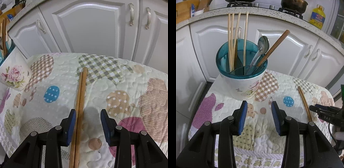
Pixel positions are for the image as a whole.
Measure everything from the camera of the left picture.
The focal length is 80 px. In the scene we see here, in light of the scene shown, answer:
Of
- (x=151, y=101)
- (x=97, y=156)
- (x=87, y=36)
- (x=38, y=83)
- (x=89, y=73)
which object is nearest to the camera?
(x=97, y=156)

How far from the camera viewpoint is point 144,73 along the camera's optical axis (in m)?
0.15

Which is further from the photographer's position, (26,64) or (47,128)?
(26,64)

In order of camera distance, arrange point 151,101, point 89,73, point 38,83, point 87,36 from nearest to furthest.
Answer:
point 151,101
point 89,73
point 38,83
point 87,36

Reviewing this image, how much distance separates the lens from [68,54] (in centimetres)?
23.5

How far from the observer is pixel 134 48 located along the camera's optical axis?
344 mm

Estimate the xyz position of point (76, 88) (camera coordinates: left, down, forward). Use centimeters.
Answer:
(1.4, 1.0, 16.8)

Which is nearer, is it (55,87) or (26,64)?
(55,87)

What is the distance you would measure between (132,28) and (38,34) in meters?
0.51

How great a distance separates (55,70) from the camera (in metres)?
0.21

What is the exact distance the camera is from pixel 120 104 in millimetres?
132

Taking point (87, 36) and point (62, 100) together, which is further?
point (87, 36)

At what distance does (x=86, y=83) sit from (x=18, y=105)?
20.7 centimetres

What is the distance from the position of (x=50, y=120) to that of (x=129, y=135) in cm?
14.0

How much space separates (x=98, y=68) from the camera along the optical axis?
7.06 inches

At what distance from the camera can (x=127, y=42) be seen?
1.084 ft

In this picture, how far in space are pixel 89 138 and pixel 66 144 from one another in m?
0.07

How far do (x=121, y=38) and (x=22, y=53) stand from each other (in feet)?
2.71

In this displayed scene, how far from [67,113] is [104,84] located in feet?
0.29

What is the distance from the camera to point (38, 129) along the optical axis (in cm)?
13.8

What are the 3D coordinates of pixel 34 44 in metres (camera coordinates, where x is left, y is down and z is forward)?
(0.363, -0.300, 0.491)

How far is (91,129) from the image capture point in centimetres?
12.1

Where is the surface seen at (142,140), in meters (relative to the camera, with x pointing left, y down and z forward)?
(-0.051, 0.048, 0.048)
